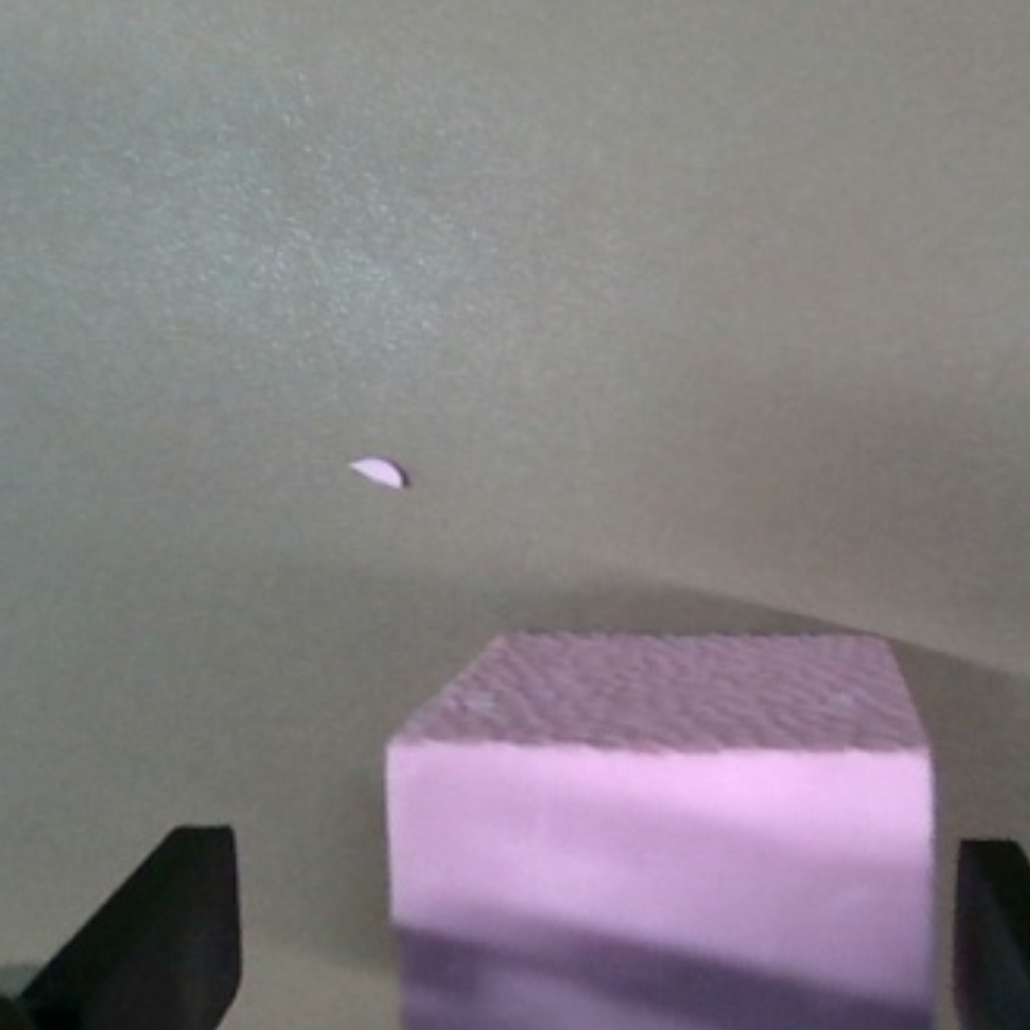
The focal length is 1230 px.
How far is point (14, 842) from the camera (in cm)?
20.4
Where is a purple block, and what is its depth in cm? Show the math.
Position in the image: (659, 836)
Opposite edges: (395, 908), (930, 908)
Span in the image = 930 - 395 = 535 px
True span ≈ 5.8 cm
Depth = focal length × true span / span in the image = 1230 × 5.8 / 535 = 13.3 cm
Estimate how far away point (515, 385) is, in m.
0.191
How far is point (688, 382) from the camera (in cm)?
18.8
